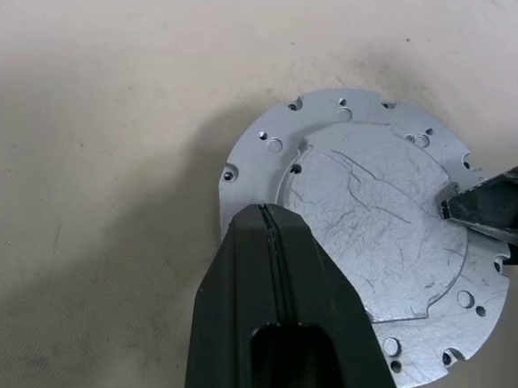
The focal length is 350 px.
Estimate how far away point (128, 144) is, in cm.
12.6
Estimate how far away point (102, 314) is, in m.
0.10
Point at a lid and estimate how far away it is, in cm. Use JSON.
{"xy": [366, 229], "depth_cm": 10.3}
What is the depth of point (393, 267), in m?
0.10
